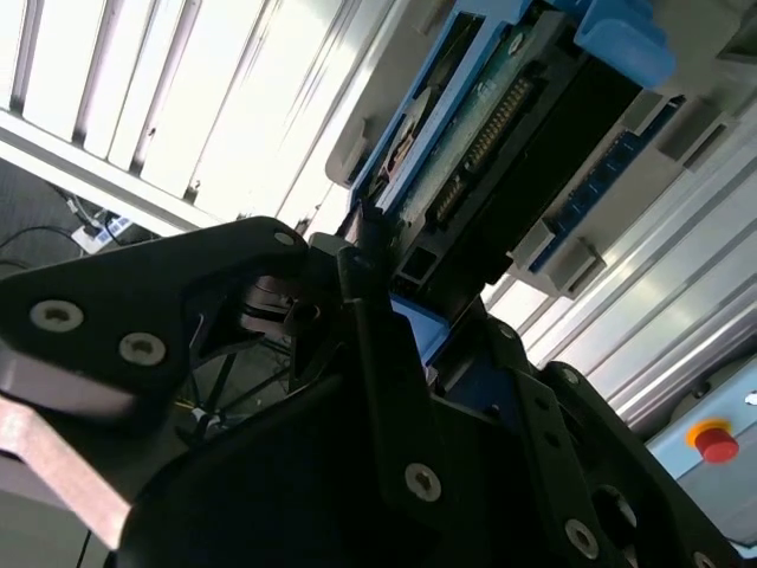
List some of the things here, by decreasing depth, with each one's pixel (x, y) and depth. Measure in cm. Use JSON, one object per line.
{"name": "white power strip", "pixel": [92, 245], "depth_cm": 128.5}
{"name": "red emergency stop button", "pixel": [716, 445], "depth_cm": 38.0}

